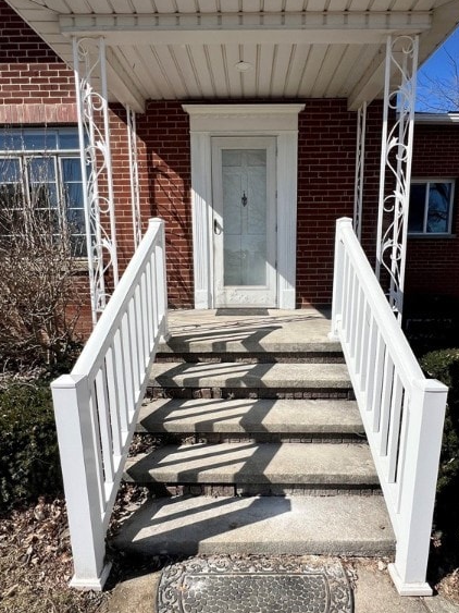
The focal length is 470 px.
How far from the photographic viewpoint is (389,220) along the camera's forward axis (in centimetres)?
565

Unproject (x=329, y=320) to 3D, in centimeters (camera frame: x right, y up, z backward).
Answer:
(108, -15, -496)

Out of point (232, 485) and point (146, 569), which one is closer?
point (146, 569)

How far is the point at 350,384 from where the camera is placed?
12.0ft

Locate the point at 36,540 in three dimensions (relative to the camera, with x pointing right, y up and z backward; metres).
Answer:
(-1.11, -1.36, -2.72)

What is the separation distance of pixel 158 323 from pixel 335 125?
3.26 m

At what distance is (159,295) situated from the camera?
4091 millimetres

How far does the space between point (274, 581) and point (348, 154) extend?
465 cm

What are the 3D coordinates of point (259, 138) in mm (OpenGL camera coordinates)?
(359, 1963, -5518)

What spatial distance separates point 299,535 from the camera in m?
2.58

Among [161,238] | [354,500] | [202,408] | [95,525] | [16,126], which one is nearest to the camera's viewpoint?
[95,525]

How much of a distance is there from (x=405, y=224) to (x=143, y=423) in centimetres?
257

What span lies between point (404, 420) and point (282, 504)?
983mm

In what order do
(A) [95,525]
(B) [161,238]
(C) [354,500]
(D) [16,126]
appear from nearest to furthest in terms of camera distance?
(A) [95,525], (C) [354,500], (B) [161,238], (D) [16,126]

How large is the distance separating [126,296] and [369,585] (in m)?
2.18

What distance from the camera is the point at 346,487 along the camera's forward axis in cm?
293

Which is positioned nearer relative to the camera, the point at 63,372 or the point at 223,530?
the point at 223,530

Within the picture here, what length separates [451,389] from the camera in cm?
331

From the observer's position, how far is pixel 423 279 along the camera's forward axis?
23.5 ft

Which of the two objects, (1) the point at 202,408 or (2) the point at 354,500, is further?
(1) the point at 202,408

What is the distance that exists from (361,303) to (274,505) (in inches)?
59.9

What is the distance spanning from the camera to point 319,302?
580 centimetres

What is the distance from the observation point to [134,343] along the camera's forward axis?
3.31 meters
